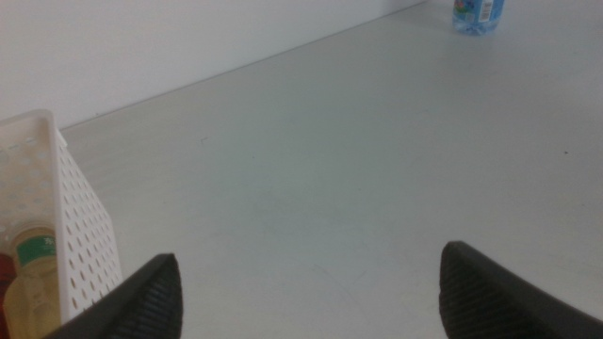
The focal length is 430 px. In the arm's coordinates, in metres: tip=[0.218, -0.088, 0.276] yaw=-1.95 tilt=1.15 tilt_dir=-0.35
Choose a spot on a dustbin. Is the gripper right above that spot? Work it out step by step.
Dustbin: pixel (79, 246)
Going straight down, the gripper lands: below the picture
Error right in the picture ≈ -0.191 m
Error up in the picture ≈ 0.132 m
Picture right, in the arm's axes = (cos(yaw), sin(yaw)) = (cos(-1.95), sin(-1.95)) = (-0.370, -0.929)
Picture up, in the arm's axes = (-sin(yaw), cos(yaw)) = (0.929, -0.370)
Move = error right × picture right + error up × picture up = -0.191 × (-0.370, -0.929) + 0.132 × (0.929, -0.370) = (0.193, 0.129) m
Goal = tip + move = (0.218, -0.088) + (0.193, 0.129) = (0.411, 0.041) m
Distance to move = √(0.193² + 0.129²) = 0.232 m
Lined up (within 0.02 m)? 0.232 ≥ 0.02, so no
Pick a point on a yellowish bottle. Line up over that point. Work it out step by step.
Yellowish bottle: pixel (32, 273)
Going straight down, the gripper lands: below the picture
Error right in the picture ≈ -0.253 m
Error up in the picture ≈ 0.136 m
Picture right, in the arm's axes = (cos(yaw), sin(yaw)) = (cos(-1.95), sin(-1.95)) = (-0.370, -0.929)
Picture up, in the arm's axes = (-sin(yaw), cos(yaw)) = (0.929, -0.370)
Move = error right × picture right + error up × picture up = -0.253 × (-0.370, -0.929) + 0.136 × (0.929, -0.370) = (0.220, 0.185) m
Goal = tip + move = (0.218, -0.088) + (0.220, 0.185) = (0.438, 0.097) m
Distance to move = √(0.220² + 0.185²) = 0.287 m
Lined up before moving (within 0.02 m)? 0.287 ≥ 0.02, so no
